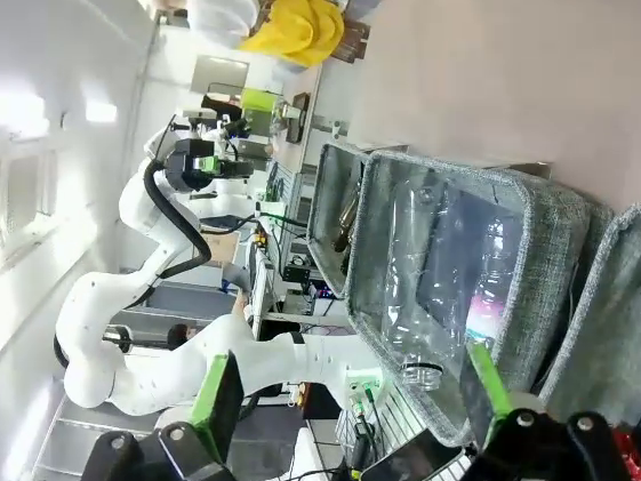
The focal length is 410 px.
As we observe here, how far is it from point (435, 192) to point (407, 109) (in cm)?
21.7

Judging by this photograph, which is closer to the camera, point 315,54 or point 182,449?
point 182,449

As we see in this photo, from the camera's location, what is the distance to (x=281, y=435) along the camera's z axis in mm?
3120

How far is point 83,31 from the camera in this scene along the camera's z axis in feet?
9.305

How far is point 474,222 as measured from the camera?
0.435 m

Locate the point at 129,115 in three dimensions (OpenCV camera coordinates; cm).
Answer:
(-230.5, -150.2, 450.0)

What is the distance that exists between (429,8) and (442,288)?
1.526ft

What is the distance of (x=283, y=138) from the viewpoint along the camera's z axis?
8.372 ft

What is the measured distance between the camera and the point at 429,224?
20.32 inches

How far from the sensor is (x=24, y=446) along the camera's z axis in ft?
7.913

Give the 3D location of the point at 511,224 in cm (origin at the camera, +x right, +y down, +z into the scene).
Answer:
(18.5, -1.6, 37.4)

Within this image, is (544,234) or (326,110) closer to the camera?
(544,234)

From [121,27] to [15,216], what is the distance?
2456 mm

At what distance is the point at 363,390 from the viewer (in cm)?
87.5

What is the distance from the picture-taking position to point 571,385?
0.716ft

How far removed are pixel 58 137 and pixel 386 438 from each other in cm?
331.2

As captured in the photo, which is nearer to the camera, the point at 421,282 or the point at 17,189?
the point at 421,282
